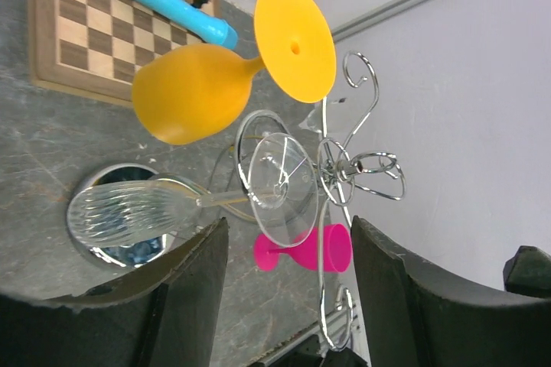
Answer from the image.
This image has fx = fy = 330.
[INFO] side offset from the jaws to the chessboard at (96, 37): left 25.3 cm
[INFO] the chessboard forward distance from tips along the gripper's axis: 33.8 cm
